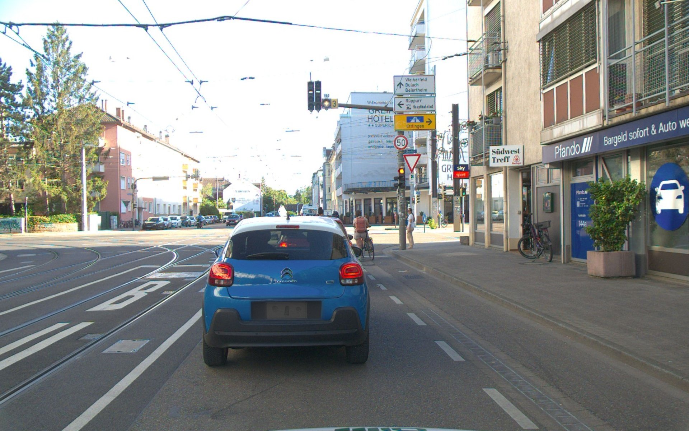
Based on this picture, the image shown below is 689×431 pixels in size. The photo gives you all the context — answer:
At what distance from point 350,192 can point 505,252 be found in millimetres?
53816

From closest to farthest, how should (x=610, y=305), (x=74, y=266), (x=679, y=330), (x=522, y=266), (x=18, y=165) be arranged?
(x=679, y=330) < (x=610, y=305) < (x=522, y=266) < (x=74, y=266) < (x=18, y=165)

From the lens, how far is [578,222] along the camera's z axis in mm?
14461

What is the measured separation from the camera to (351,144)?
74.0 metres

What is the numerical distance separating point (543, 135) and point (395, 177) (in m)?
59.9

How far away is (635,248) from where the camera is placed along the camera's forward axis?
38.5ft

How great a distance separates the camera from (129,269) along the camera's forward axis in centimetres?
1587

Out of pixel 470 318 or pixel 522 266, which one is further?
pixel 522 266

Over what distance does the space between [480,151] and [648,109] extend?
389 inches

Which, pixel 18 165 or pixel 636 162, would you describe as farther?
pixel 18 165

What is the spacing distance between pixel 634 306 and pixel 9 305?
1009cm

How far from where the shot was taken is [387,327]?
7932 mm

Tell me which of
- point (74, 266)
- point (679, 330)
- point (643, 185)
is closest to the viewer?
point (679, 330)

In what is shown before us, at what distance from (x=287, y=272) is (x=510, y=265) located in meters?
9.97

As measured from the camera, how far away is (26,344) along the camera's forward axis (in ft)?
22.7

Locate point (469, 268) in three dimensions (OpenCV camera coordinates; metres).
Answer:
(3.00, 1.35, 14.57)

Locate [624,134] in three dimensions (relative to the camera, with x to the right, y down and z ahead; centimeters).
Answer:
(533, -144, 1125)

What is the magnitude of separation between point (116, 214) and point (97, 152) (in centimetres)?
795

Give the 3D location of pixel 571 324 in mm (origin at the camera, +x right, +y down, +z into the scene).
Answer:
(2843, 1373, 7449)

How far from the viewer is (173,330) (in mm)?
7692

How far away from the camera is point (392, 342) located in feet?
23.4

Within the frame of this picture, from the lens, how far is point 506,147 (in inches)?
700

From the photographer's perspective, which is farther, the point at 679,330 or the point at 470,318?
the point at 470,318
